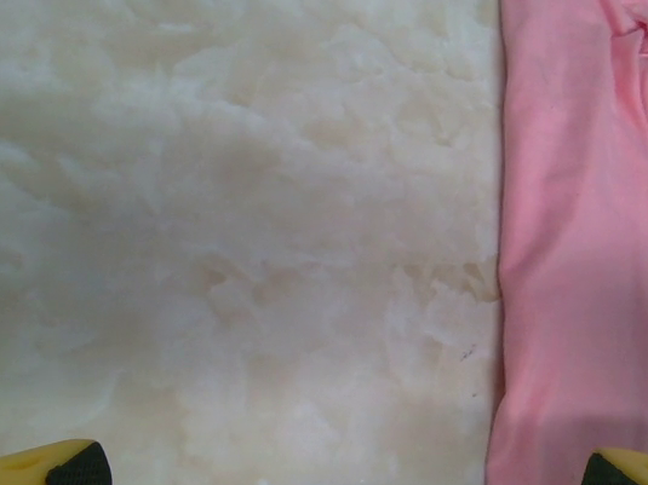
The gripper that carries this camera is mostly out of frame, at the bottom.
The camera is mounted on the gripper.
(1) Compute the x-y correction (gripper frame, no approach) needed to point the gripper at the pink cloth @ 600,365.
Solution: You'd move 137 mm to the right and 74 mm down.
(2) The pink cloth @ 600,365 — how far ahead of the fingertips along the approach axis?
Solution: About 143 mm along the axis.
